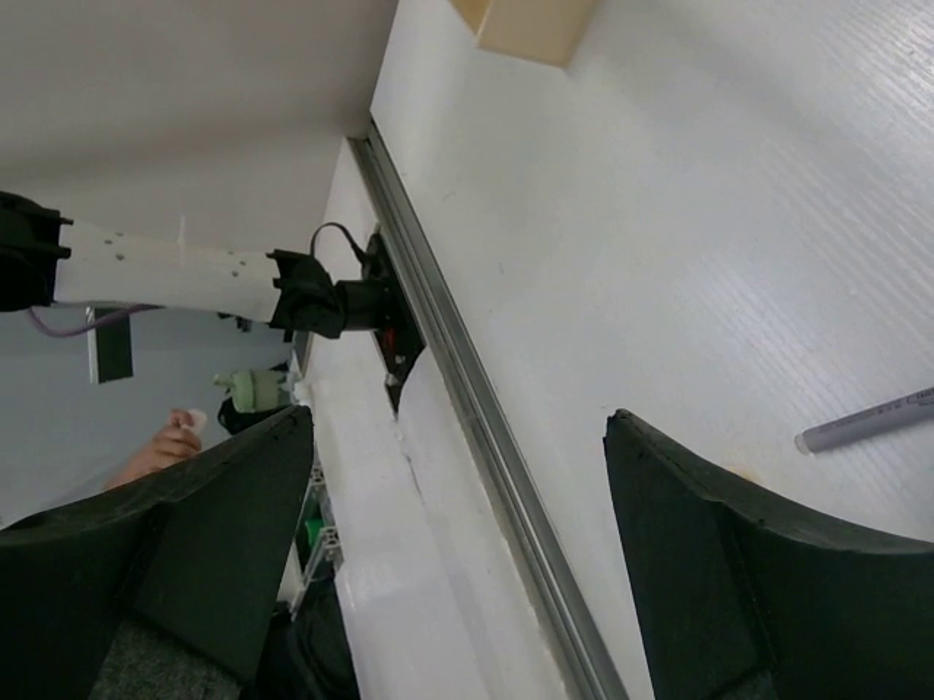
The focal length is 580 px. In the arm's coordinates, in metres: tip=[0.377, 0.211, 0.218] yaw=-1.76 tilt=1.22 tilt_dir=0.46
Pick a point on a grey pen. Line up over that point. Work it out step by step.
Grey pen: at (909, 409)
Where the gripper would land: (852, 384)
Offset right in the image ≈ 0.024 m
Offset up in the image ≈ -0.009 m
Image right, in the arm's axes = (cos(yaw), sin(yaw)) = (cos(-1.76), sin(-1.76)) = (-0.188, -0.982)
Image up, in the arm's axes = (-sin(yaw), cos(yaw)) = (0.982, -0.188)
Move = offset right × image right + offset up × image up = 0.024 × (-0.188, -0.982) + (-0.009) × (0.982, -0.188) = (-0.013, -0.022) m
Goal = tip + move = (0.377, 0.211) + (-0.013, -0.022) = (0.364, 0.189) m
Distance to move = √((-0.013)² + (-0.022)²) = 0.026 m
Lined up to begin with (within 0.02 m)? 0.026 ≥ 0.02, so no
